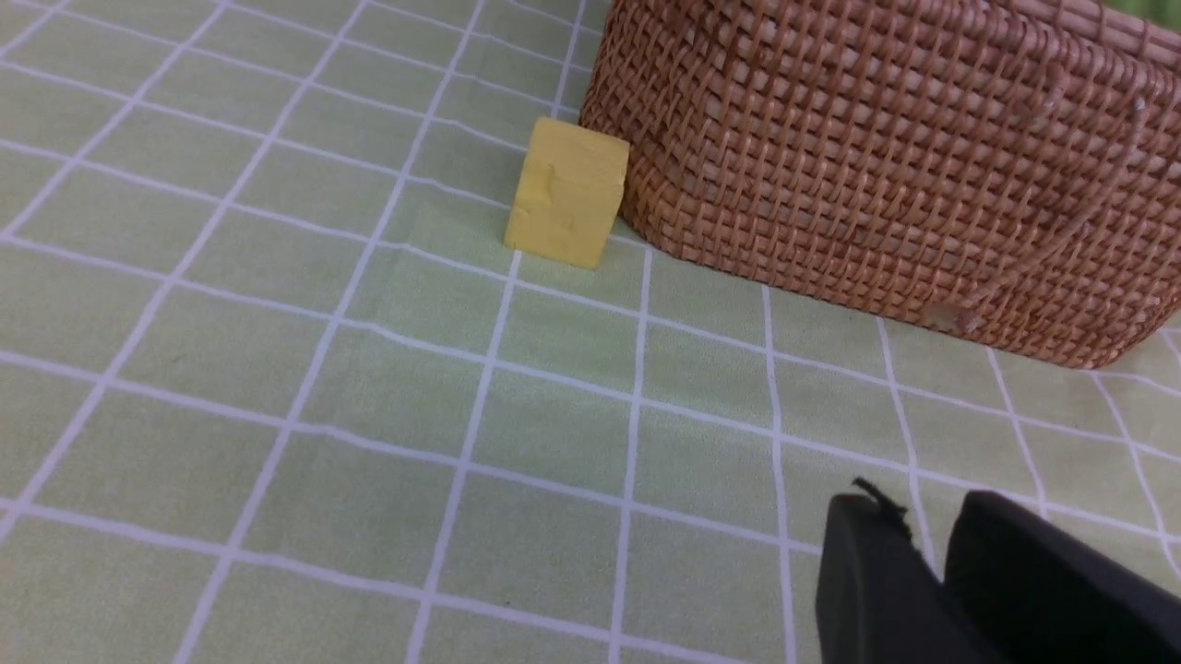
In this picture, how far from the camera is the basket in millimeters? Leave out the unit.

272

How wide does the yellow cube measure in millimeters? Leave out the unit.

34

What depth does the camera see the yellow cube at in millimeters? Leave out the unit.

271

